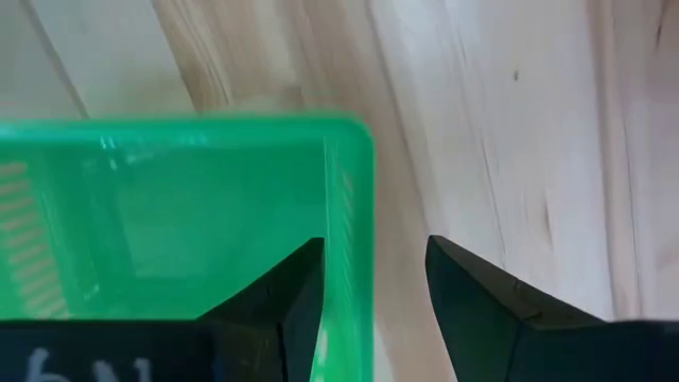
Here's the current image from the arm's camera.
**Depth of the wall at x=348, y=233 from the viewer?
A. 28.4 centimetres
B. 53.3 centimetres
C. 15.1 centimetres
D. 8.1 centimetres**
C

**need distance point x=615, y=67 to the wall at x=348, y=233
A. 24.8 centimetres
B. 34.9 centimetres
C. 17.6 centimetres
D. 12.5 centimetres**
D

**Now find how far point x=18, y=218 is from point x=310, y=207.
A. 5.6 centimetres
B. 1.2 centimetres
C. 12.3 centimetres
D. 2.5 centimetres**
C

**Estimate the real-world distance between point x=320, y=137 and point x=289, y=110. Report lengths in centimetres.**
1.7 centimetres

**Checking: how far is point x=17, y=187 from point x=162, y=364?
A. 4.2 centimetres
B. 31.1 centimetres
C. 8.1 centimetres
D. 15.9 centimetres**
D

**Need depth of point x=310, y=207 from the camera.
A. 14.8 centimetres
B. 21.0 centimetres**
A

**For this image, determine the depth of point x=17, y=187.
A. 14.2 centimetres
B. 9.6 centimetres**
A

